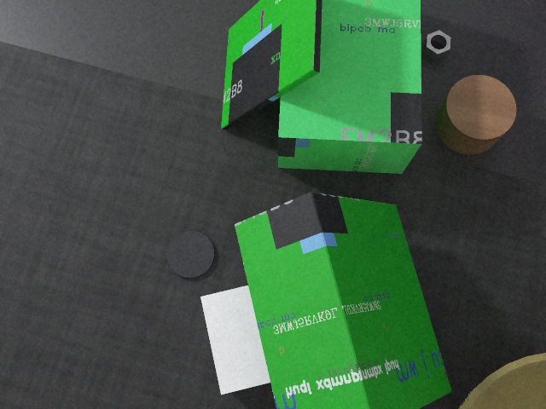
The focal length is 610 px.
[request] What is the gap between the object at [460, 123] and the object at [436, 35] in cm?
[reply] 2.3
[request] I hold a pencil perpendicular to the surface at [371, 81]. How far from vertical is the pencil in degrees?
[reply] 0
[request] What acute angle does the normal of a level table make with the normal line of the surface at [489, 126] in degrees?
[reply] 0
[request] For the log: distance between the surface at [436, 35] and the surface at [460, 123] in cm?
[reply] 6.1
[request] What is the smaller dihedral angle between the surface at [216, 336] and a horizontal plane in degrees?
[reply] 0
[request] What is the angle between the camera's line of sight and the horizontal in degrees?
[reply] 75
